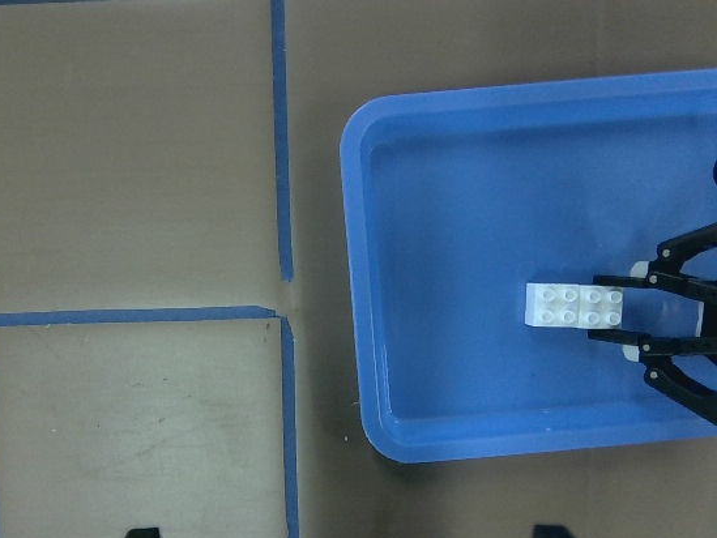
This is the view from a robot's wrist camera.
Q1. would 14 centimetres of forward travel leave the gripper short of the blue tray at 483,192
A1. Yes.

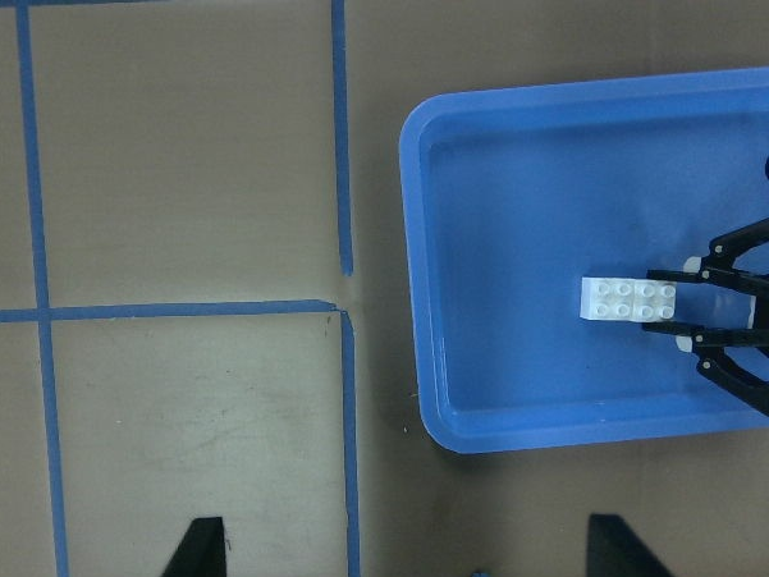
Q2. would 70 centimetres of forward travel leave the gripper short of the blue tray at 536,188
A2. No.

